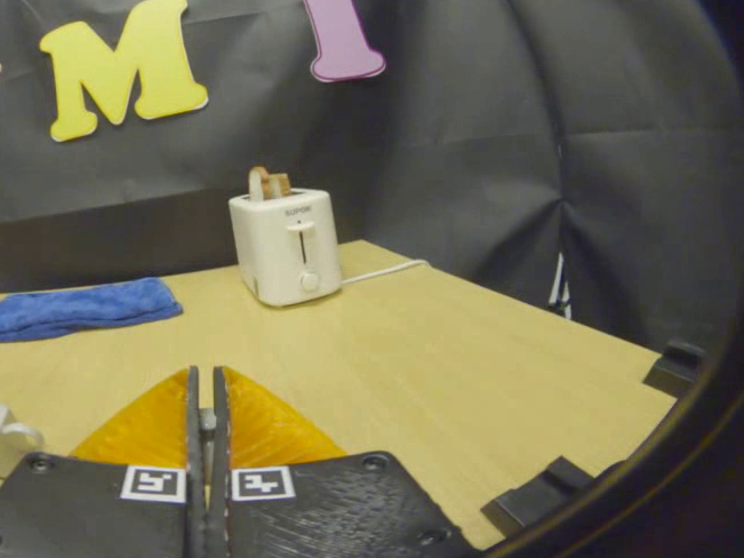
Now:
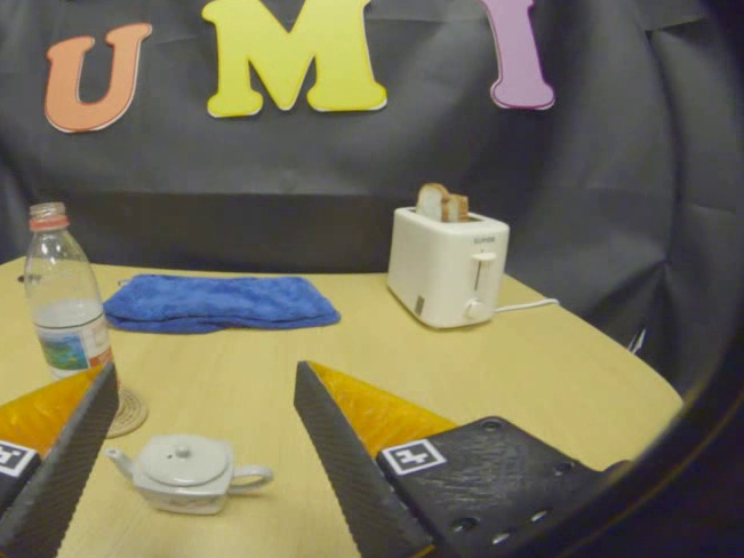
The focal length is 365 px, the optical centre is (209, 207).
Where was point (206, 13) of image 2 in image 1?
[43, 45]
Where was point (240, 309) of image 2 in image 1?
[84, 312]
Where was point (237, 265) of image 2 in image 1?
[101, 277]
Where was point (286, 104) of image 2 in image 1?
[117, 118]
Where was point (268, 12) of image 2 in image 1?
[95, 34]
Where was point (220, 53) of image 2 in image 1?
[56, 81]
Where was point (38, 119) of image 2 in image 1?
out of view
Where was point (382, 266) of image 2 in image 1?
[234, 257]
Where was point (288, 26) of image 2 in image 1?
[113, 45]
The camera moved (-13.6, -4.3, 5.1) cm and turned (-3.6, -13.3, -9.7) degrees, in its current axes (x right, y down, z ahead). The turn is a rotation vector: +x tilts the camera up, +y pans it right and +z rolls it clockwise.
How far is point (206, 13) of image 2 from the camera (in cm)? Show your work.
Match in image 1: (43, 45)
Lens distortion: too large to triangulate
Estimated depth ≈ 73.4 cm
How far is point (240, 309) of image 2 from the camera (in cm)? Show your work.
Match in image 1: (84, 312)
Lens distortion: too large to triangulate
Estimated depth ≈ 51.4 cm
